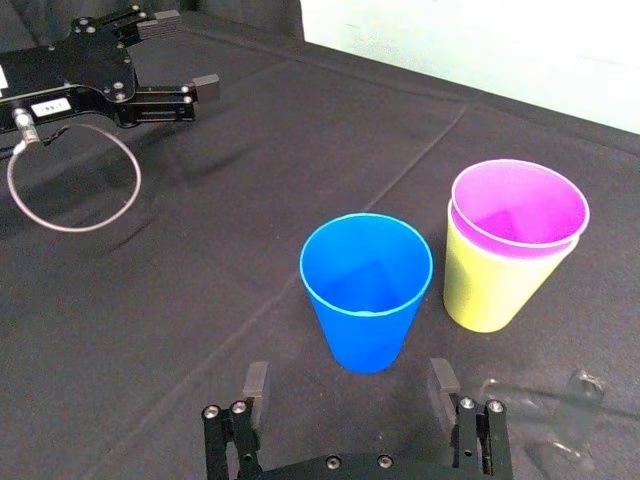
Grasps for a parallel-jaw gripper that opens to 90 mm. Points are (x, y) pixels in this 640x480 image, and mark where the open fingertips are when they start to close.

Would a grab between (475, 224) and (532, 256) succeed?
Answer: No

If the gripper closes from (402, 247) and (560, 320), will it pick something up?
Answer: No

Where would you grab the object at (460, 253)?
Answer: [[427, 215], [587, 268]]

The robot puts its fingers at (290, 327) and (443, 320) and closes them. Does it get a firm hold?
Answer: Yes

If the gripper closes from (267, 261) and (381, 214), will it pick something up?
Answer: No

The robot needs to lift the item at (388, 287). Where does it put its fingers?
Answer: [[286, 292], [445, 296]]

